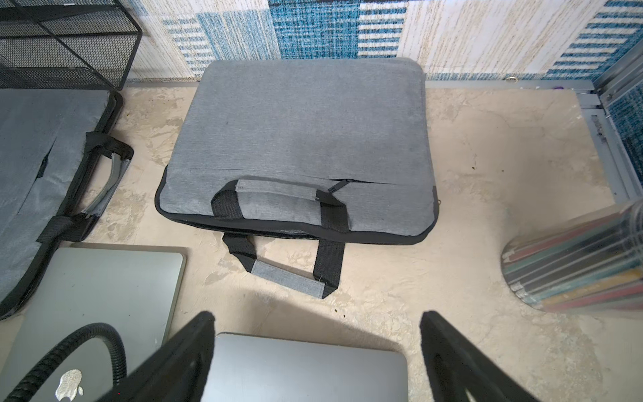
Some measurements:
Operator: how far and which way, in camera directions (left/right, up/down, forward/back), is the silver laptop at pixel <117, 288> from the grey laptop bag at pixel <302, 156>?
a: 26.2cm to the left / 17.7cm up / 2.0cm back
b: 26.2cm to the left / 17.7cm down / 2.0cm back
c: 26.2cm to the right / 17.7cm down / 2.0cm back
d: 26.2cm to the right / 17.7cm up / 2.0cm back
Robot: b
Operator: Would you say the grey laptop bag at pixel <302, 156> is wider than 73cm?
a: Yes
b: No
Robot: b
